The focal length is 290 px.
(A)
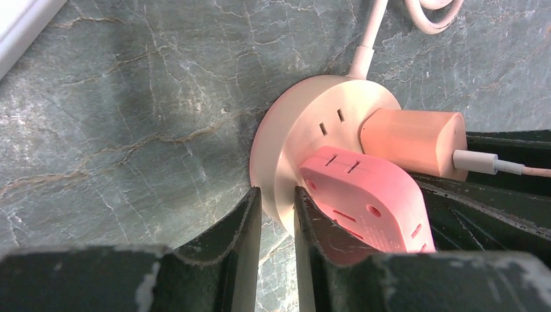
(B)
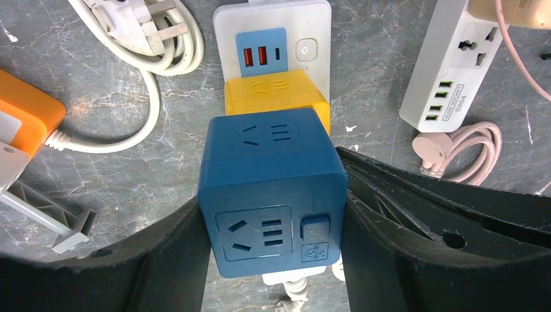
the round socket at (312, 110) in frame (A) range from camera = 14.1 cm
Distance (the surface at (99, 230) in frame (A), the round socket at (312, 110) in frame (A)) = 11.5 cm
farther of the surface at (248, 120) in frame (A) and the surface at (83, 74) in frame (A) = the surface at (248, 120) in frame (A)
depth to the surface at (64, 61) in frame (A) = 10.9 cm
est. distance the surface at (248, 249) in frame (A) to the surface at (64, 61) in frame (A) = 9.9 cm
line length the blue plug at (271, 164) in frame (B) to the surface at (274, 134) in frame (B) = 2.2 cm
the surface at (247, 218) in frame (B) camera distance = 11.7 cm
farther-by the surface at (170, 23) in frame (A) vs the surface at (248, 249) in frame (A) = 3.5 cm
